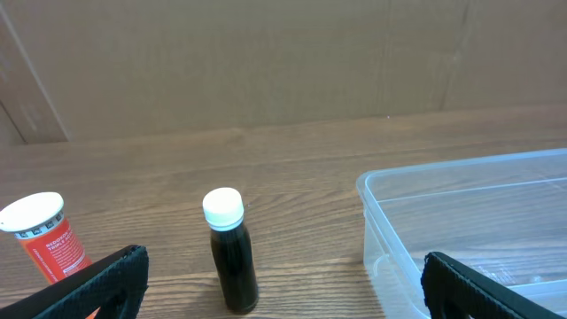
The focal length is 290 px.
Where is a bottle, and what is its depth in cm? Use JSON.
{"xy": [223, 207], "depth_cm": 20.9}
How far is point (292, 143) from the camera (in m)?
0.537
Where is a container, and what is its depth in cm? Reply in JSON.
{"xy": [477, 208], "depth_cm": 28.0}
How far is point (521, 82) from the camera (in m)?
0.602
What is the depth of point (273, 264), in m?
0.300
